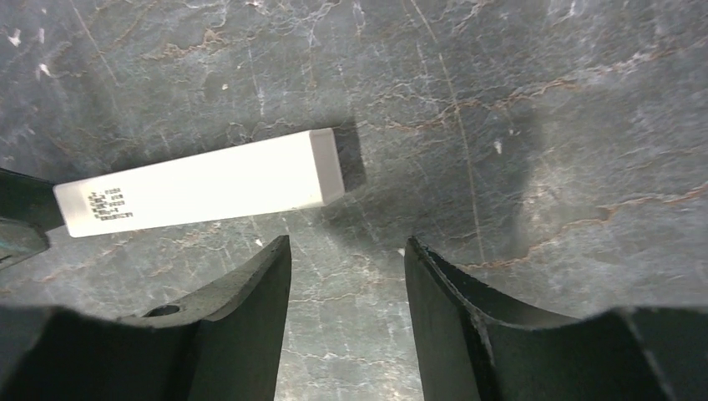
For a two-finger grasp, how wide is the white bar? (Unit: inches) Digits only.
1.1
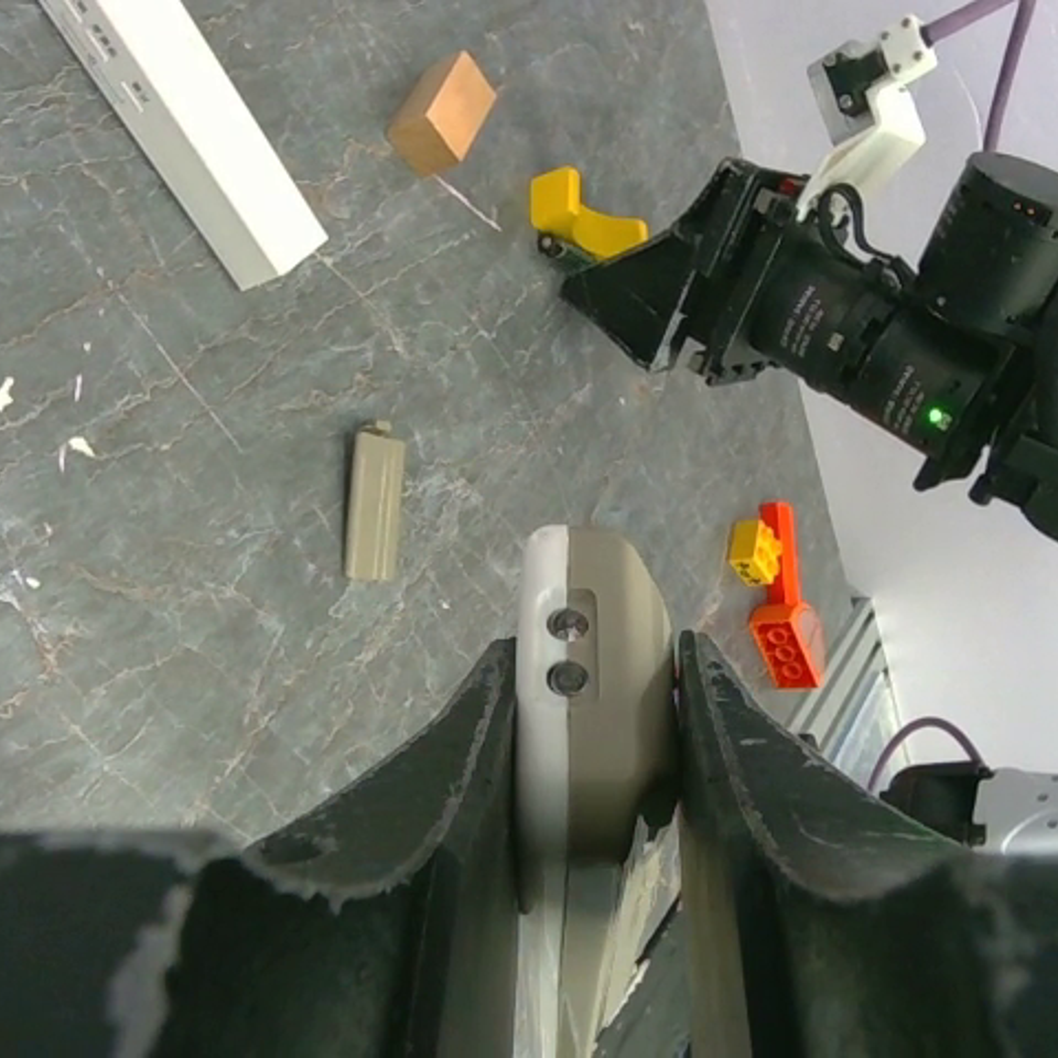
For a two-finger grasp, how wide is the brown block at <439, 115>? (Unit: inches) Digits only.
1.2
